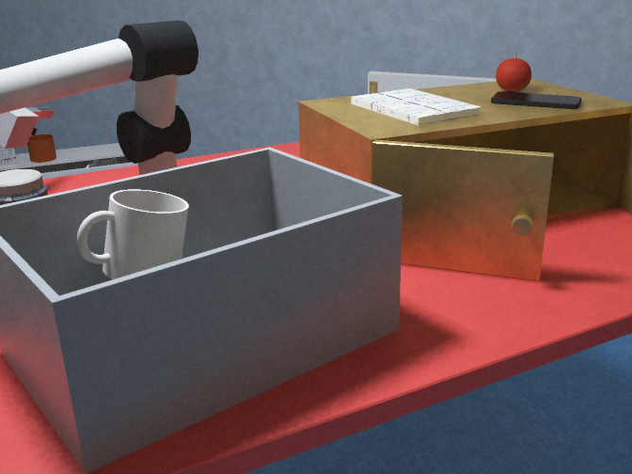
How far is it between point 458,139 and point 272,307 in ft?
2.496

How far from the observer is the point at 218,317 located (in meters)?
0.657

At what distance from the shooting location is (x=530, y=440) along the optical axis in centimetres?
184.5

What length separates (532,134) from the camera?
4.437ft

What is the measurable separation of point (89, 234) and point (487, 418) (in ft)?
4.713

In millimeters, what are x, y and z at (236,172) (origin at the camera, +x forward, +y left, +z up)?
(923, 105, 85)

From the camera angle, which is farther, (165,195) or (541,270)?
(541,270)

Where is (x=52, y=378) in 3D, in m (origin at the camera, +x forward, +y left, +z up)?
(0.626, 0.233, -0.125)

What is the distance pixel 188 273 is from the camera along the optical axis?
62.1 cm

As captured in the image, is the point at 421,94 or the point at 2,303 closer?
the point at 2,303

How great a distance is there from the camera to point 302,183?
89.9cm

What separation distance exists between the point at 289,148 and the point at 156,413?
99.7 centimetres

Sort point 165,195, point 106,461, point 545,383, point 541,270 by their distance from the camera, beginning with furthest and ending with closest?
point 545,383 > point 541,270 > point 165,195 > point 106,461

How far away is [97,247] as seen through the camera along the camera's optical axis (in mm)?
835

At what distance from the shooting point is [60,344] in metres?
0.567

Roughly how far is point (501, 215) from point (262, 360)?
395 mm

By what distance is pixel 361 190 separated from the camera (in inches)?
31.69

